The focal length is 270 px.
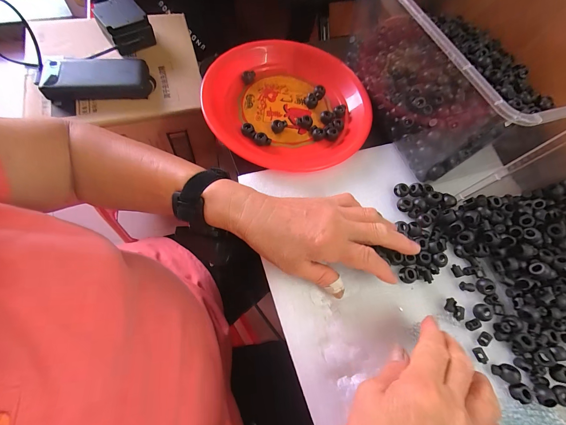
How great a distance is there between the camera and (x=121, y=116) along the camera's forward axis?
0.460 m

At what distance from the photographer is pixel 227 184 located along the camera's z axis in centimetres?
27.2

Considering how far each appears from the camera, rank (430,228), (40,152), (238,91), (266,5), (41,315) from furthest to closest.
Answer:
(266,5) > (238,91) > (430,228) > (40,152) > (41,315)

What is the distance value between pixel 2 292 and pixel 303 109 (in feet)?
1.189

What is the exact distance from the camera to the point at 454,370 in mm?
200

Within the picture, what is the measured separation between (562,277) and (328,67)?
1.274ft

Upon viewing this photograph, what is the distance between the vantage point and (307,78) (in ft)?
1.340

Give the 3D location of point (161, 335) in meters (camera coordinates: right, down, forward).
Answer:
(-0.114, 0.116, 0.251)

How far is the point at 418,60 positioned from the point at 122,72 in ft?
1.524

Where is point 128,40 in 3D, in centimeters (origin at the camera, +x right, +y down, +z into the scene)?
(-27.8, -30.9, 47.9)

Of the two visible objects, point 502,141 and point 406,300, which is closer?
point 406,300

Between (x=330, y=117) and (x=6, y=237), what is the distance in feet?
1.174

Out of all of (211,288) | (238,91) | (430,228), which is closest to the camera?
(430,228)

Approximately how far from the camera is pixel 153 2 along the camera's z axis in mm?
654

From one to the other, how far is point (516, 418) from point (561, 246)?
0.195 m

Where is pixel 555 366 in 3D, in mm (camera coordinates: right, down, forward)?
(268, 152, 263)

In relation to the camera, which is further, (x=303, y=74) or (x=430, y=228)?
(x=303, y=74)

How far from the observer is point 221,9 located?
2.312 feet

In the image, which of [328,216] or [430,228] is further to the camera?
[430,228]

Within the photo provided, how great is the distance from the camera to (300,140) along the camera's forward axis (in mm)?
369

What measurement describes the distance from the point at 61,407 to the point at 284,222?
0.193m

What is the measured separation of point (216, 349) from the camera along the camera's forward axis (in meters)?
0.354

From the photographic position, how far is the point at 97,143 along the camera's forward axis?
281mm
